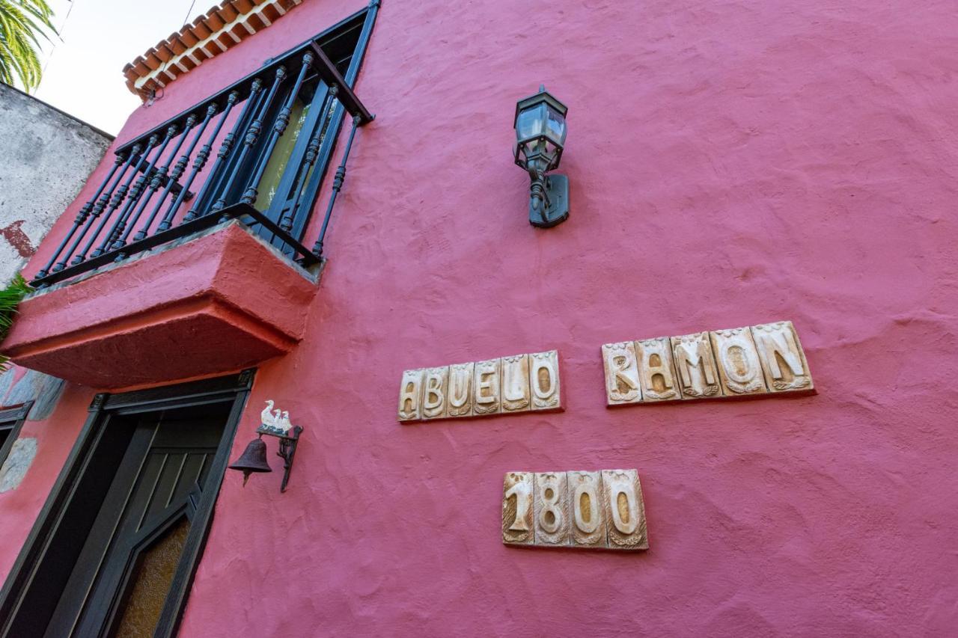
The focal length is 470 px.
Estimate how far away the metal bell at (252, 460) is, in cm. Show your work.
Edges: (260, 437), (230, 469)
Real size ≈ 16.6 cm
Size in pixels = √((260 - 230)² + (469 - 437)²) = 44 px
Distance = focal length × real size / size in pixels = 470 × 16.6 / 44 = 177.3 cm
